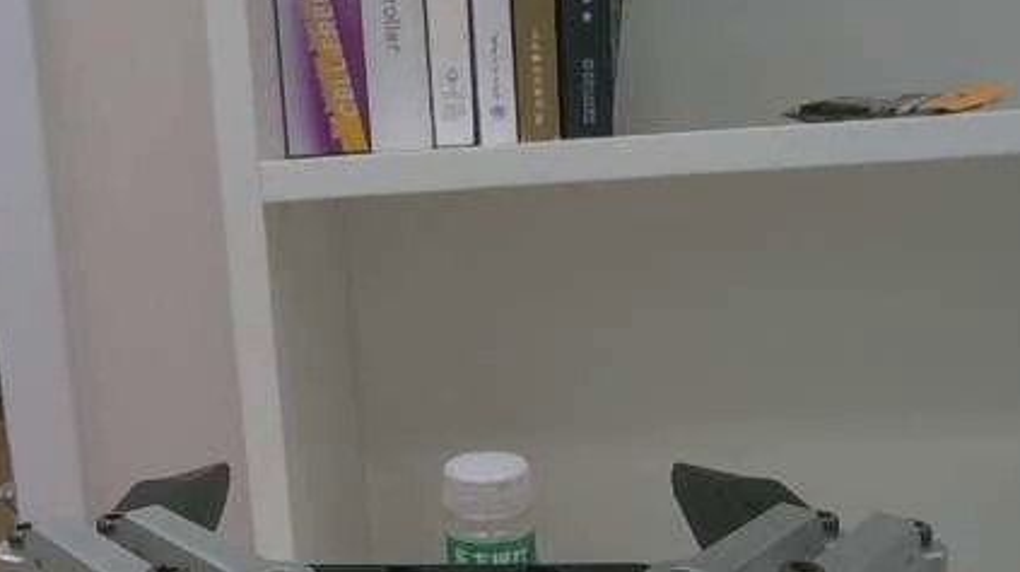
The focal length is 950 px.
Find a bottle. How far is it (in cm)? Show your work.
Position in the image: (488, 493)
Opposite edges: (444, 508), (531, 508)
Size in the image = 531 - 444 = 87 px
Real size ≈ 3.8 cm
Distance from the camera = focal length * real size / size in the image = 950 * 3.8 / 87 = 41.5 cm
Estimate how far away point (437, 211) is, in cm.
65.4
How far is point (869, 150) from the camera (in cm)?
39.8
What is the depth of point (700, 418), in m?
0.66
